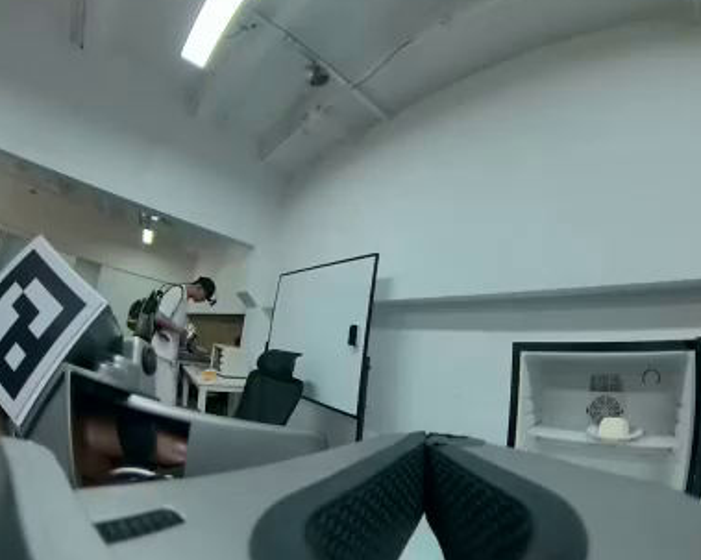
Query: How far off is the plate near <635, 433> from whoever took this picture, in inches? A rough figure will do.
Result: It's about 13 inches away.
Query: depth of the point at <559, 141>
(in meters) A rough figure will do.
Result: Looks like 0.98 meters.
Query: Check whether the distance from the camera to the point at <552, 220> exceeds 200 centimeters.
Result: nope
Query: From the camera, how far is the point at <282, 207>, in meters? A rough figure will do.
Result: Close to 3.36 meters.
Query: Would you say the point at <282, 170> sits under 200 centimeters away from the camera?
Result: nope
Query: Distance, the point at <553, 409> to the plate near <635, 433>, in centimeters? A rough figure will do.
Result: It's about 24 centimeters.
